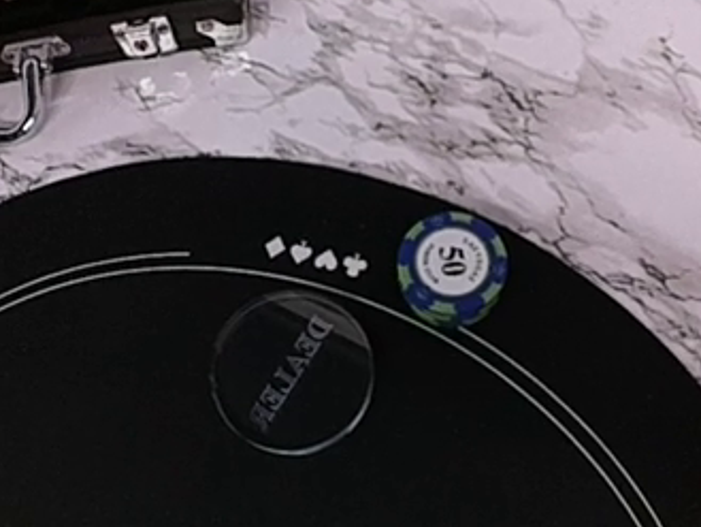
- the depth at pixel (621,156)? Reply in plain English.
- The camera is separated from pixel (621,156) by 30.1 cm.
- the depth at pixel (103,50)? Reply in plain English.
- The camera is separated from pixel (103,50) by 32.9 cm.
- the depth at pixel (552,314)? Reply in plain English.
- The camera is separated from pixel (552,314) by 27.3 cm.
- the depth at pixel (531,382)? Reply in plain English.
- The camera is separated from pixel (531,382) by 26.3 cm.
